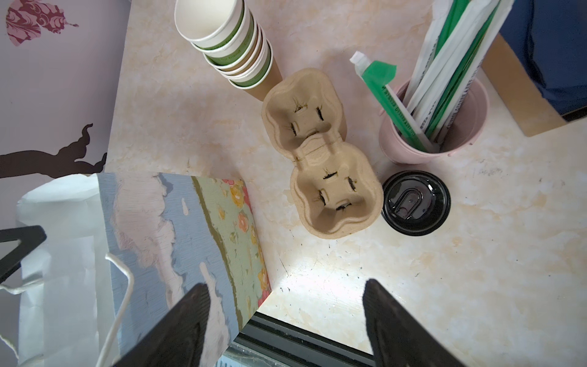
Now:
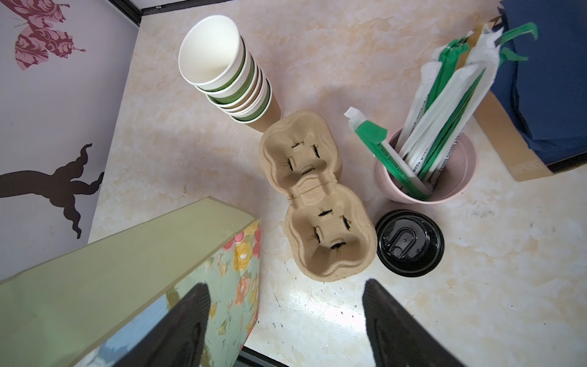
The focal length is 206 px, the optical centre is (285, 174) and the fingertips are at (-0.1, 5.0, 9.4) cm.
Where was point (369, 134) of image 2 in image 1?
[376, 75]
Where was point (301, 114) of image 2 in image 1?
[304, 73]
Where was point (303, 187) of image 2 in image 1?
[308, 148]
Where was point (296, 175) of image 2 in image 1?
[300, 139]
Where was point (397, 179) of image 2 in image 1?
[404, 135]
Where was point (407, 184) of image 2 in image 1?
[414, 141]
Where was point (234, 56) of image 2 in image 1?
[232, 7]
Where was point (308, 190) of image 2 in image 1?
[312, 150]
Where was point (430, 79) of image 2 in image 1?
[441, 14]
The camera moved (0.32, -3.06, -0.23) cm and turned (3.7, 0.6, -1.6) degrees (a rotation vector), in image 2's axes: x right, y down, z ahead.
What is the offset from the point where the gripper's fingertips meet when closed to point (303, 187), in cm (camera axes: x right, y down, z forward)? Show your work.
In image 1: (308, 148)
Lens distortion: small, but non-square pixels can throw off triangulation
Depth by eye ≈ 27.6 cm
Right of the camera = (x − centre x) × depth / focal length = (303 − 285) × 27.6 / 206 = 2.4 cm
Down from the camera = (y − centre y) × depth / focal length = (187 − 174) × 27.6 / 206 = 1.7 cm
Offset = (right, down, depth) − fingertips = (2.4, 1.7, 27.6) − (-0.1, 5.0, 9.4) = (2.5, -3.3, 18.2) cm
Between the fingers? no
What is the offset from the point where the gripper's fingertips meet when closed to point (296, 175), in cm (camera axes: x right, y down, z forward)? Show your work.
In image 1: (300, 139)
Lens distortion: small, but non-square pixels can throw off triangulation
Depth by eye ≈ 32.3 cm
Right of the camera = (x − centre x) × depth / focal length = (296 − 285) × 32.3 / 206 = 1.7 cm
Down from the camera = (y − centre y) × depth / focal length = (175 − 174) × 32.3 / 206 = 0.2 cm
Offset = (right, down, depth) − fingertips = (1.7, 0.2, 32.3) − (-0.1, 5.0, 9.4) = (1.8, -4.8, 22.9) cm
Between the fingers? no
